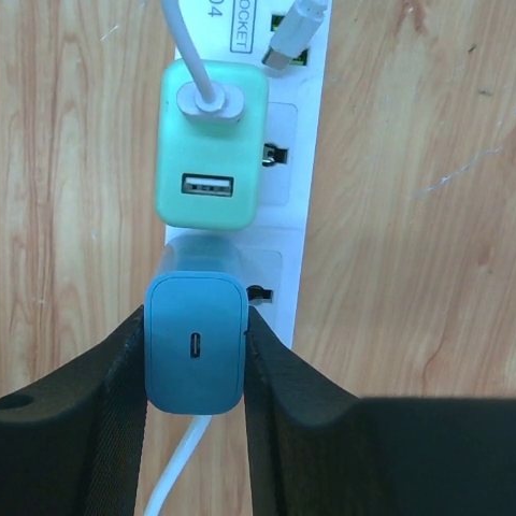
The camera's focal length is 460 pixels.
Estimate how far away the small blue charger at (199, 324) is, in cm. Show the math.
Actual size ≈ 2.7 cm
Endpoints: (144, 324), (246, 324)
Apparent size = 246 - 144 = 102 px
Depth = focal length * actual size / apparent size = 460 * 2.7 / 102 = 12.2 cm
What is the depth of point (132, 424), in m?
0.096
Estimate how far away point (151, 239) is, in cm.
19.9
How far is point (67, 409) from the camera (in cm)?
6.9
